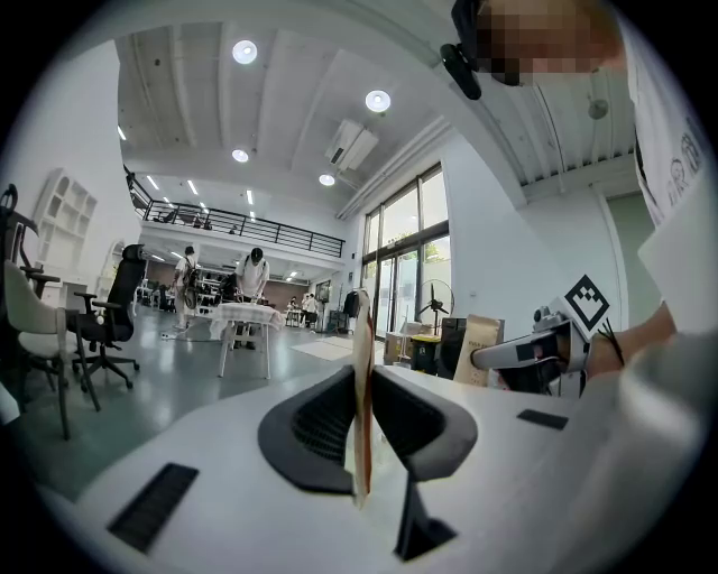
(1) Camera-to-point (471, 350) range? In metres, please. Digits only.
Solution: 0.2
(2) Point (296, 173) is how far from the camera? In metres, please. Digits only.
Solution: 5.5
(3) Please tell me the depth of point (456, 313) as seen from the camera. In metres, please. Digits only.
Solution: 2.4
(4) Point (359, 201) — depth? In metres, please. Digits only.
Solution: 5.4
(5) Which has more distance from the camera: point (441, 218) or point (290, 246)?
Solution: point (290, 246)
